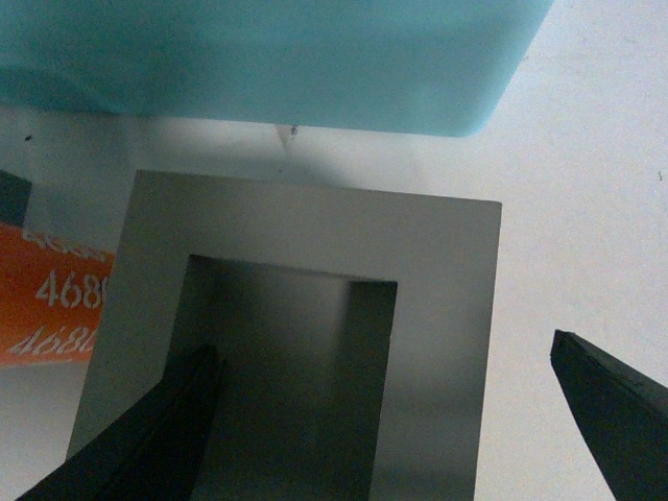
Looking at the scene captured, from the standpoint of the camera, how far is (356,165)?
179 millimetres

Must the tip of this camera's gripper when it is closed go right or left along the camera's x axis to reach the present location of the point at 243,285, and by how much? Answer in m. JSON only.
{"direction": "left", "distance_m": 0.031}

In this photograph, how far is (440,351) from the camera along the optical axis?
0.279 feet

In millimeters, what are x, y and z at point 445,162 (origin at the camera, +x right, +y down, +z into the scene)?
(46, -39, 173)

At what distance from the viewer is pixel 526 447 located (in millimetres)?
150

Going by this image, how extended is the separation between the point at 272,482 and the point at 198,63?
0.127m

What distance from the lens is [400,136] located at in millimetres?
178

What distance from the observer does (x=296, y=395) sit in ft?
0.329

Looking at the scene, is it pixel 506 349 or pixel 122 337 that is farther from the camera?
pixel 506 349

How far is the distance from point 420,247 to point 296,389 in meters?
0.045

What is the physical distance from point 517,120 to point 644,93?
0.163 ft

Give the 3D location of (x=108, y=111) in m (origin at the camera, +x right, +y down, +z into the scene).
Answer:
(-0.109, -0.069, 0.198)

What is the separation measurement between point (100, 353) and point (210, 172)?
0.112m

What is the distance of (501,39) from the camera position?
0.104 metres

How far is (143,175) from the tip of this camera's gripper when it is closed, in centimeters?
7.0

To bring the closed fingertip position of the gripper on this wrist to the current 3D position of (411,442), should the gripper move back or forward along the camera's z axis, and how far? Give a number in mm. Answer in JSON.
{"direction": "back", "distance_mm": 18}

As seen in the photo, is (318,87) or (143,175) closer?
(143,175)

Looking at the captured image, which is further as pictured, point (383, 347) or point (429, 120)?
point (429, 120)

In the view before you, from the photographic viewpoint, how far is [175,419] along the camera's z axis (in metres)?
0.078

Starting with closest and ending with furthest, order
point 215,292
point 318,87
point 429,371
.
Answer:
1. point 429,371
2. point 215,292
3. point 318,87

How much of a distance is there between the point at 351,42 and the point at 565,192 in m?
0.106

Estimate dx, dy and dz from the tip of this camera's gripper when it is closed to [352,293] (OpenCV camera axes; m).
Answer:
(-0.004, -0.013, 0.000)

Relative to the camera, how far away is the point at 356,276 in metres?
0.090

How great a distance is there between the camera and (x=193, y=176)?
0.333ft

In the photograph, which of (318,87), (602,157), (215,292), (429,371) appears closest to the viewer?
(429,371)

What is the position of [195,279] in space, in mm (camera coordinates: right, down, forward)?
(-33, 6, 100)

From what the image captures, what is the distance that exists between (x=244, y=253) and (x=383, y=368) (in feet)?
0.137
